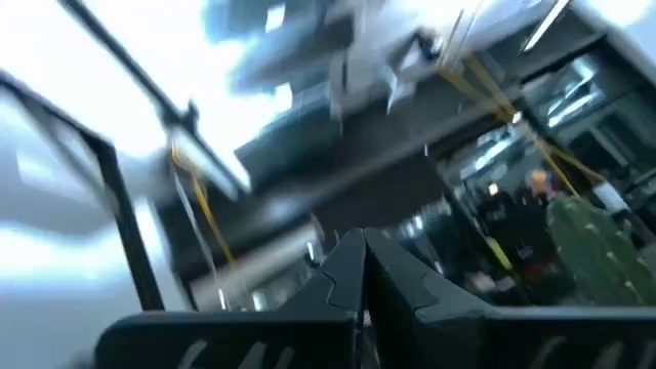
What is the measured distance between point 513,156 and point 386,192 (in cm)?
146.1

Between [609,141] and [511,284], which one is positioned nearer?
[511,284]

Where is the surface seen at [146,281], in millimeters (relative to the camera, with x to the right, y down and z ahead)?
(-434, 225, 751)

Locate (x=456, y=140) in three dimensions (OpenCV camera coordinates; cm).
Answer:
(134.2, -46.6, 361.9)

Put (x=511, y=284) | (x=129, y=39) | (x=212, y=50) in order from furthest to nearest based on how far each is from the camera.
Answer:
(x=511, y=284)
(x=212, y=50)
(x=129, y=39)

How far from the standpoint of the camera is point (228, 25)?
1.767 metres

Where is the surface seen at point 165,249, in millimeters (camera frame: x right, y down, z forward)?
(-1788, 701, 3461)

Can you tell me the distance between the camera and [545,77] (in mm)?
3770

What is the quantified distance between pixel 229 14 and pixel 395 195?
2.440 metres

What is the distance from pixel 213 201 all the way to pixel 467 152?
285.3cm

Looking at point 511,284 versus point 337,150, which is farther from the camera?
point 337,150

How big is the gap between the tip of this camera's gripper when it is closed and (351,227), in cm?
344.5

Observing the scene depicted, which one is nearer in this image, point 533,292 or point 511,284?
point 511,284

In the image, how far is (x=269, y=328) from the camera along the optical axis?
0.033 meters

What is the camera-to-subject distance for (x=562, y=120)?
11.990 feet

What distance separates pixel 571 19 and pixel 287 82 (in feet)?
11.282

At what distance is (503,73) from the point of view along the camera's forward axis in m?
3.647

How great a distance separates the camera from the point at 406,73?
10.357 feet

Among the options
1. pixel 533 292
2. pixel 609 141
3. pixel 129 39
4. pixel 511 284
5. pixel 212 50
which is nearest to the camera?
pixel 129 39

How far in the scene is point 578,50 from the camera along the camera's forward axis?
3672mm

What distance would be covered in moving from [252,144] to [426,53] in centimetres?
188.7

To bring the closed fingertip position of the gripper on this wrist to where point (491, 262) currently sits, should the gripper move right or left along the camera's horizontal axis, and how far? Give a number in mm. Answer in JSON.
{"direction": "right", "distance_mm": 1235}

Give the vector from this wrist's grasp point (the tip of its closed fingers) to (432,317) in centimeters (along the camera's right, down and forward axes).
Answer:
(0.6, 0.4, -5.5)

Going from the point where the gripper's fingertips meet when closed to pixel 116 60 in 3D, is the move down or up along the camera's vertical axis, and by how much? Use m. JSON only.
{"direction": "up", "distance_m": 0.597}

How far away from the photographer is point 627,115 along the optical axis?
11.651ft

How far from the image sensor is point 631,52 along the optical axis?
128.57 inches

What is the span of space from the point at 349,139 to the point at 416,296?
3669mm
